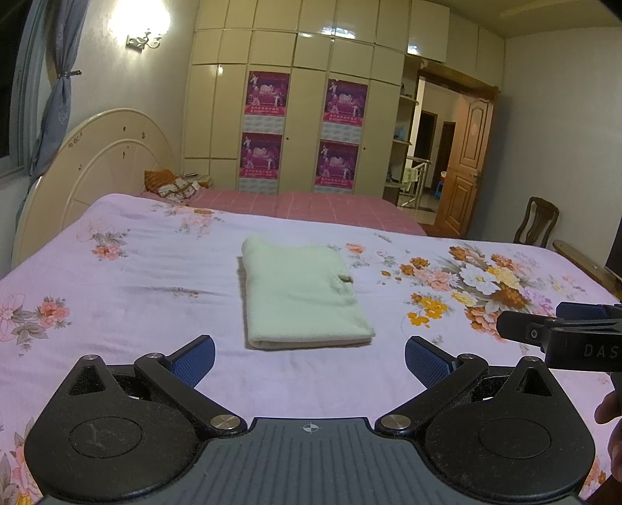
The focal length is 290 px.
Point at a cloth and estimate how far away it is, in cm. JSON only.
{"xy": [307, 305], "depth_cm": 45.7}
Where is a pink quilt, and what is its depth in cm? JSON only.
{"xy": [342, 209], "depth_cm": 197.2}
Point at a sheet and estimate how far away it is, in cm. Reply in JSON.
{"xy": [143, 276], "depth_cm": 48.9}
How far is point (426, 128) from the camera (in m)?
6.017
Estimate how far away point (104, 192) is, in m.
1.236
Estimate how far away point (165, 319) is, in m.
0.406
